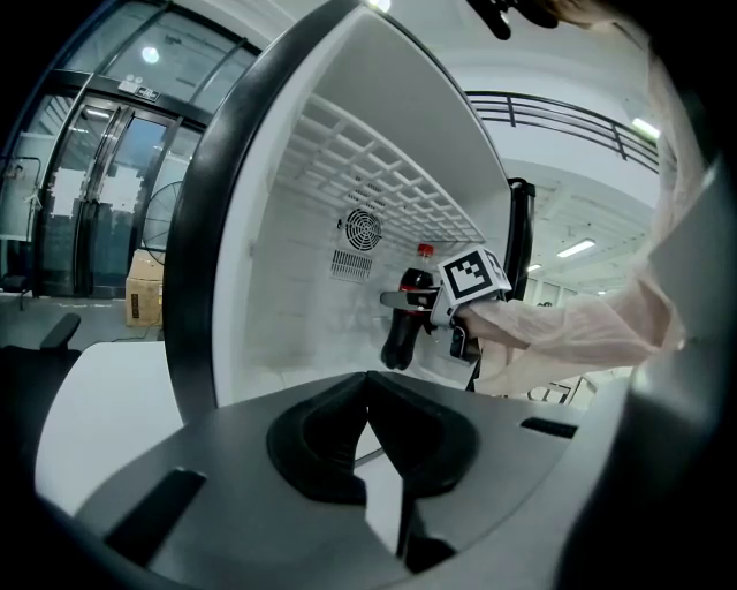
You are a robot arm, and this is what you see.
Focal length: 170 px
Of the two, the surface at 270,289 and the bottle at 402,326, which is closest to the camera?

the surface at 270,289

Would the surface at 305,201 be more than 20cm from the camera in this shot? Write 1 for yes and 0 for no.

1

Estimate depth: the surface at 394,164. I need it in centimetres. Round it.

approx. 16cm

